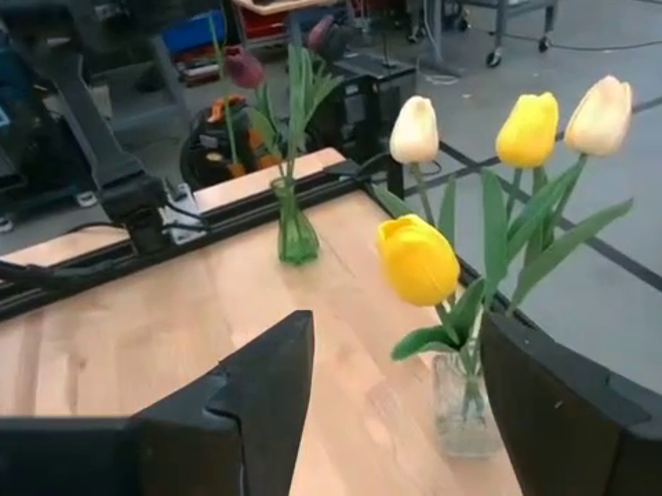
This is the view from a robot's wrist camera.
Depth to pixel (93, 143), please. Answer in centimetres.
About 63.2 cm from the camera.
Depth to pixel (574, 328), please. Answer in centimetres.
About 150.8 cm from the camera.
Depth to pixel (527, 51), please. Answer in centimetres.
About 375.3 cm from the camera.
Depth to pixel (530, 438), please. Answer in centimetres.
About 7.9 cm from the camera.
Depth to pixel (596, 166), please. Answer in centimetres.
About 228.7 cm from the camera.
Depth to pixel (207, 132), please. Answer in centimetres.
About 192.7 cm from the camera.
